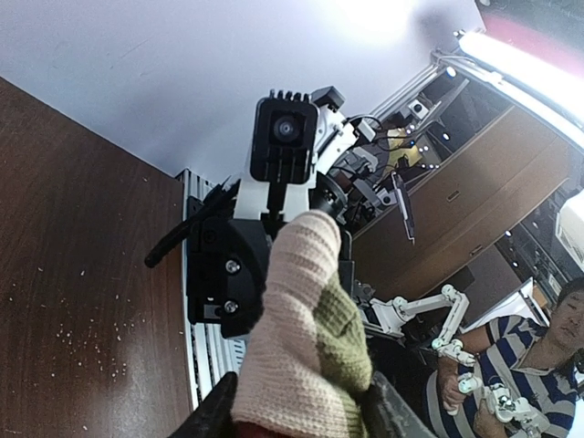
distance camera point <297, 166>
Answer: about 7 inches
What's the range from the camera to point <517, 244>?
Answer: about 171 inches
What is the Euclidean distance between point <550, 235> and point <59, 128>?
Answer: about 217 inches
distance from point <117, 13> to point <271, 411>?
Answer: about 29 inches
